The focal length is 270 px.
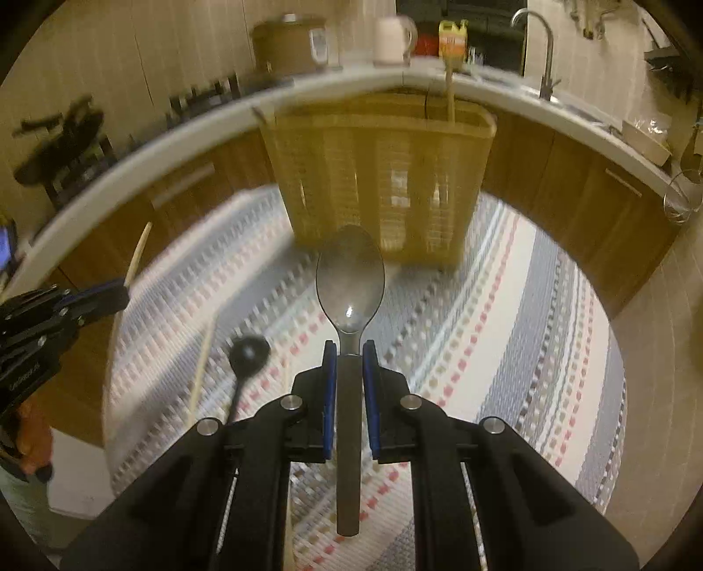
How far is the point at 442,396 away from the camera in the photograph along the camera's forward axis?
7.55 inches

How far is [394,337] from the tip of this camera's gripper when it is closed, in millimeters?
105

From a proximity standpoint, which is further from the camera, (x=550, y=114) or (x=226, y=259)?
(x=550, y=114)

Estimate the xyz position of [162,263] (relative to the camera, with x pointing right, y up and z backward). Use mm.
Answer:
(-267, 32, -316)

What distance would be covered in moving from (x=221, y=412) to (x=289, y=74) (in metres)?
0.936

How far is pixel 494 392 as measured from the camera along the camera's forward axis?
18.7 cm

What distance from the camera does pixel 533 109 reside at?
0.496m

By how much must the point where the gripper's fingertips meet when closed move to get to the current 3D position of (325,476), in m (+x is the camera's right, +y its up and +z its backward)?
(-0.020, -0.103, -0.032)

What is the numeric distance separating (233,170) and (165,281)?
311 mm

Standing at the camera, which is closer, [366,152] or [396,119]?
[366,152]

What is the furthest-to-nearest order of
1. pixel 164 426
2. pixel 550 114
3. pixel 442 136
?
pixel 550 114, pixel 164 426, pixel 442 136

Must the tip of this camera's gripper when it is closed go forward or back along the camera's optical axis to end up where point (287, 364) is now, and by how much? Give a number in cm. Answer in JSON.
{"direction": "forward", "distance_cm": 9.1}

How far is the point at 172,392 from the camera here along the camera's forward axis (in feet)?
0.671

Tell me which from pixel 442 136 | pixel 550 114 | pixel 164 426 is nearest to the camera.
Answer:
pixel 442 136

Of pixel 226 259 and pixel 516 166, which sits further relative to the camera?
pixel 516 166

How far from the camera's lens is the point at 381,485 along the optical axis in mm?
155

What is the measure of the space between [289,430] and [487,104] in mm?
882

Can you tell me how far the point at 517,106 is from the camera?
52.2 cm

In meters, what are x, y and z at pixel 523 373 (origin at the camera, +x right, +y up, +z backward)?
(0.150, -0.076, -0.192)

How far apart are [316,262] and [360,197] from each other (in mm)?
92

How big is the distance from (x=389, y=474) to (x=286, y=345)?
0.455 ft

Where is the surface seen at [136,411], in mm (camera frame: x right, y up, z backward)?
(-221, -129, -189)

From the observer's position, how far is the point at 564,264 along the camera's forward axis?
0.835 ft

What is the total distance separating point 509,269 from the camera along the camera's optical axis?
0.258 m

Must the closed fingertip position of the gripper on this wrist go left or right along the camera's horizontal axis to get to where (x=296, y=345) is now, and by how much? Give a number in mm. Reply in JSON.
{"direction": "left", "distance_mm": 49}

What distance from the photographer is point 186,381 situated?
8.33 inches

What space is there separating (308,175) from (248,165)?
1.273 feet
